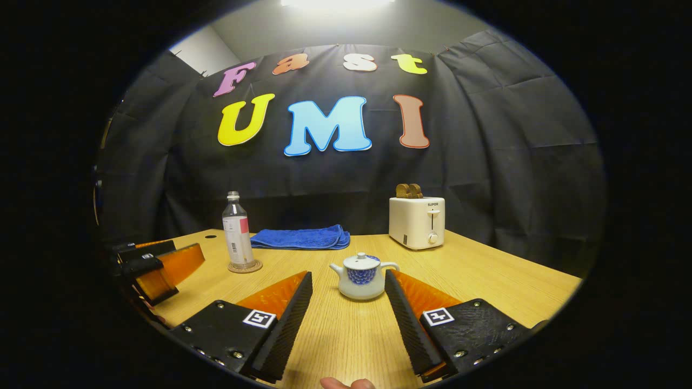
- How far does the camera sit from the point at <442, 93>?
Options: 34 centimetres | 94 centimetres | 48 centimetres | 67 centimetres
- 67 centimetres
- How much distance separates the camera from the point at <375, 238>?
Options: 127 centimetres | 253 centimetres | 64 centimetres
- 64 centimetres
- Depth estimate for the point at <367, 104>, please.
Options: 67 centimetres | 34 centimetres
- 67 centimetres
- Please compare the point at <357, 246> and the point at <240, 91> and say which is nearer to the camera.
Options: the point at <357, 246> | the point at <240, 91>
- the point at <357, 246>
